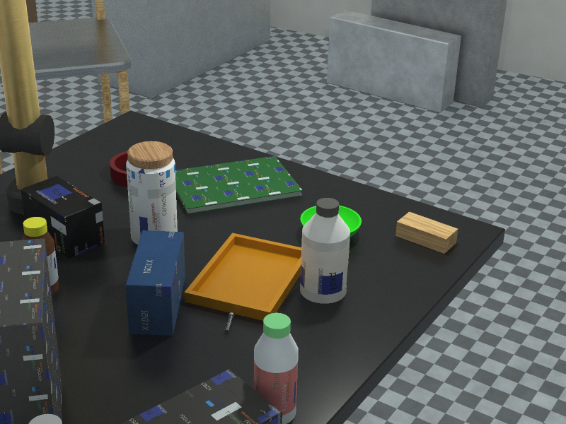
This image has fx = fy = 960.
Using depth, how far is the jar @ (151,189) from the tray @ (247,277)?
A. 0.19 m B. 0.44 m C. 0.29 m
A
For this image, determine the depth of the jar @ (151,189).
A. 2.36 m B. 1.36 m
B
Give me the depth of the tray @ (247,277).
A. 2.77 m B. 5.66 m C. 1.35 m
C
